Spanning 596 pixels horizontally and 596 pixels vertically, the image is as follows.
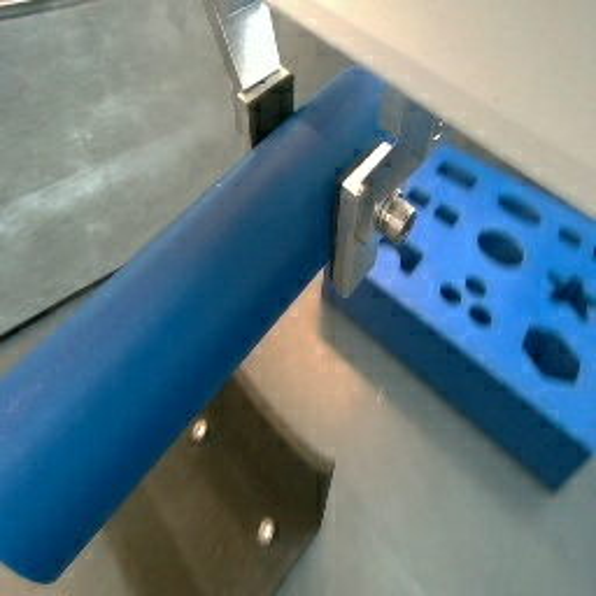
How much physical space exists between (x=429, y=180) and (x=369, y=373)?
19.1 centimetres

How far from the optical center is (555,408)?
0.254 metres

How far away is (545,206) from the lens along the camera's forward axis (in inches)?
15.41

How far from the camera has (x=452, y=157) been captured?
43.8 centimetres

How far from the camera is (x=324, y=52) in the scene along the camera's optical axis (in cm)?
54.2

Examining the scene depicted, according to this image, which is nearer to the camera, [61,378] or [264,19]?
[61,378]

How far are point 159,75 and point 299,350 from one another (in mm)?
282

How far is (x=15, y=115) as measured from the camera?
0.335 metres

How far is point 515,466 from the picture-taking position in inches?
11.10

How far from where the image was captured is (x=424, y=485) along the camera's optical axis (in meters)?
0.271

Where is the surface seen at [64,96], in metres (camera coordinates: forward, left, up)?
(0.356, 0.225, 0.150)

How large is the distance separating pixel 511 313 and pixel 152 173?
1.194 ft

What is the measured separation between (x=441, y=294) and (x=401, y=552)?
16.2 cm

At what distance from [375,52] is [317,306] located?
291 millimetres

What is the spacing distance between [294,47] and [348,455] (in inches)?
16.89

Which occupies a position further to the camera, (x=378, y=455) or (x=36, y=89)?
(x=36, y=89)

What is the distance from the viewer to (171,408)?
4.00 inches

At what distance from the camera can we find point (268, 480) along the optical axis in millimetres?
260

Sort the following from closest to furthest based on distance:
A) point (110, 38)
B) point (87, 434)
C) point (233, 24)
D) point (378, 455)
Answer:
point (87, 434), point (233, 24), point (378, 455), point (110, 38)

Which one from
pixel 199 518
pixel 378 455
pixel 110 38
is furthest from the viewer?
pixel 110 38

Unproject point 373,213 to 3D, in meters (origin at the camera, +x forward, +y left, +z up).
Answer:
(0.118, -0.027, 0.021)

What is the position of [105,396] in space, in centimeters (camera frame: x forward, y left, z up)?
(9.2, 4.7, -1.9)

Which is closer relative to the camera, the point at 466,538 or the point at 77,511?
the point at 77,511
